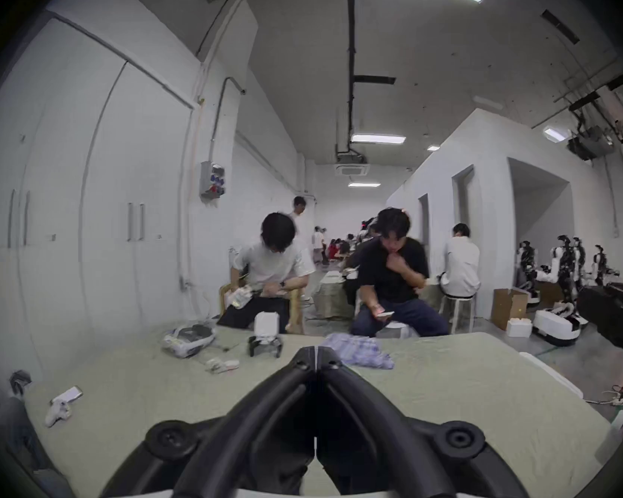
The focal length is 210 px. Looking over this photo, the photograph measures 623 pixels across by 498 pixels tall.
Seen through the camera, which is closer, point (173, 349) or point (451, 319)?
point (173, 349)

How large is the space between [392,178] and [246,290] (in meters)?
9.233

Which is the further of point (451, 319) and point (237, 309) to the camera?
point (451, 319)

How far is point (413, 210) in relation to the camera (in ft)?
18.657

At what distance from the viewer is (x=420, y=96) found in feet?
15.217

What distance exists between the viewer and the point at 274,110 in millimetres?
6014

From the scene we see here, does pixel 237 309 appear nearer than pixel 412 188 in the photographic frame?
Yes

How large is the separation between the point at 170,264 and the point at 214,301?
0.802 meters

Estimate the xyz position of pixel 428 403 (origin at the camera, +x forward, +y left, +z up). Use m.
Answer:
(0.477, -0.367, -0.477)

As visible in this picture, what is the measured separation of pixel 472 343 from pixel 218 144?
9.850 feet

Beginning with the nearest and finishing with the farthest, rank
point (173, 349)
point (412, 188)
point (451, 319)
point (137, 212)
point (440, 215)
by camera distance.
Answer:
point (173, 349), point (137, 212), point (451, 319), point (440, 215), point (412, 188)

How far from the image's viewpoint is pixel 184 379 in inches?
23.02

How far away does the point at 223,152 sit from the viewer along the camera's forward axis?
237.0cm

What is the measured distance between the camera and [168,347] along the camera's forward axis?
737mm

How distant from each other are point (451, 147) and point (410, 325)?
12.002 ft

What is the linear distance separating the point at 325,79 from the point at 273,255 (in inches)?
217.93

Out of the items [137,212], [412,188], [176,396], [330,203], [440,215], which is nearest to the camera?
[176,396]

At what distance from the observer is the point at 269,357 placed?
83.5 centimetres

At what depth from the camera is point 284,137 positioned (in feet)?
24.406

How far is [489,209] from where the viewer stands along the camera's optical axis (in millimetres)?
2227

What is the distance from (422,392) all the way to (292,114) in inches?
303.59

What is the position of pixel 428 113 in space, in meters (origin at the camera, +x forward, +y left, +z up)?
(5.374, -3.776, 4.522)

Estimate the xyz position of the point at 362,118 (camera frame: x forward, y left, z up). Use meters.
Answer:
(6.383, -1.735, 4.586)
